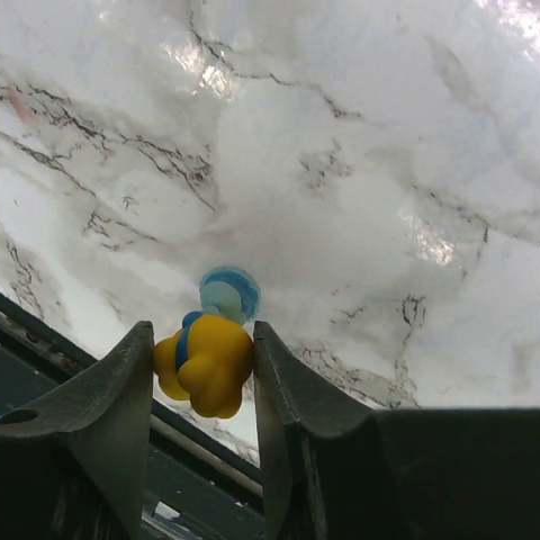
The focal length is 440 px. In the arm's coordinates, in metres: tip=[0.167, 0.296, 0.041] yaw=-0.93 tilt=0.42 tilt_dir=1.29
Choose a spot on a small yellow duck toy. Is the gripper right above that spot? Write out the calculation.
Small yellow duck toy: at (201, 365)
Spot straight below the gripper: (205, 330)
Error right in the picture ≈ 0.006 m
Error up in the picture ≈ 0.005 m (measured parallel to the ground, though from here the point appears below the landing spot)
Picture right, in the arm's axes = (cos(yaw), sin(yaw)) = (cos(-0.93), sin(-0.93)) = (0.598, -0.802)
Picture up, in the arm's axes = (-sin(yaw), cos(yaw)) = (0.802, 0.598)
Move = error right · picture right + error up · picture up = 0.006 · (0.598, -0.802) + 0.005 · (0.802, 0.598) = (0.008, -0.002) m
New position = tip + move = (0.167, 0.296) + (0.008, -0.002) = (0.175, 0.294) m
Distance to move = √(0.008² + (-0.002)²) = 0.008 m
Lined up (within 0.02 m)? 0.008 < 0.02, so yes
